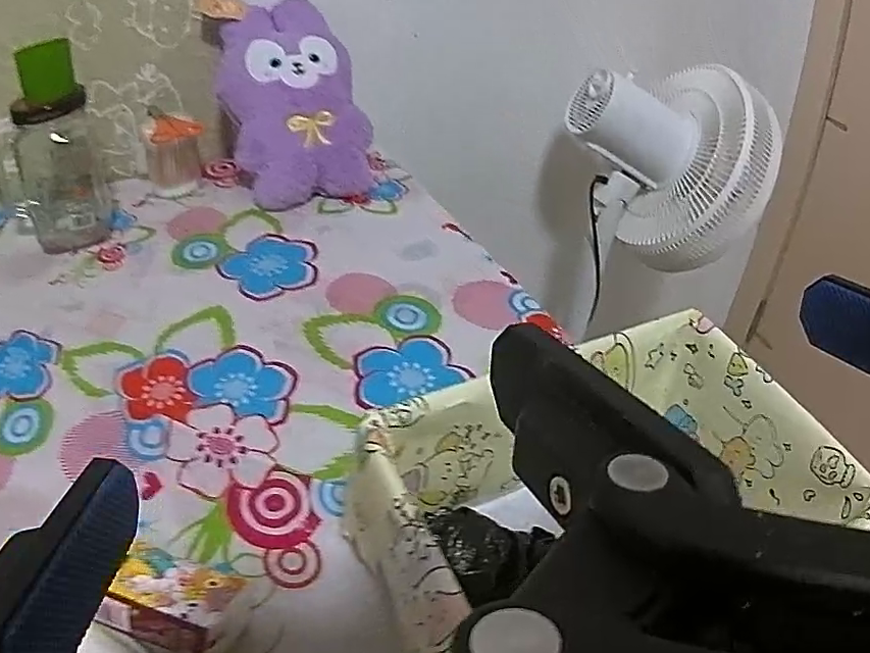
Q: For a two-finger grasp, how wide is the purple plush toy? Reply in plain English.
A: About 4.6 in.
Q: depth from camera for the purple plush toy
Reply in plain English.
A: Approximately 22.4 in.
